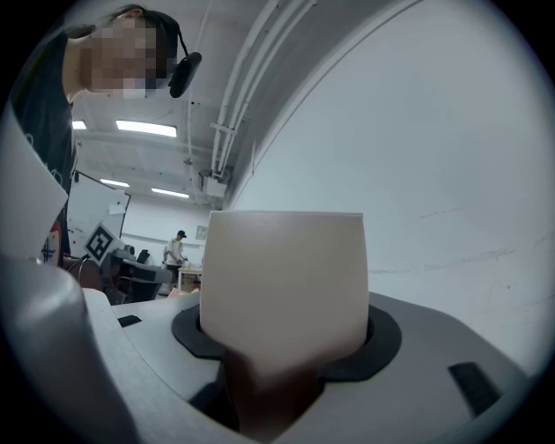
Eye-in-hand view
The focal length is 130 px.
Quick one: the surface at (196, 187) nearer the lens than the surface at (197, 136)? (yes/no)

no

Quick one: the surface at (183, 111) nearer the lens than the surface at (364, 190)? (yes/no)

no

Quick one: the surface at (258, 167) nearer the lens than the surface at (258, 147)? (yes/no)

yes

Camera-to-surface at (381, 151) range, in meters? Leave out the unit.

0.30

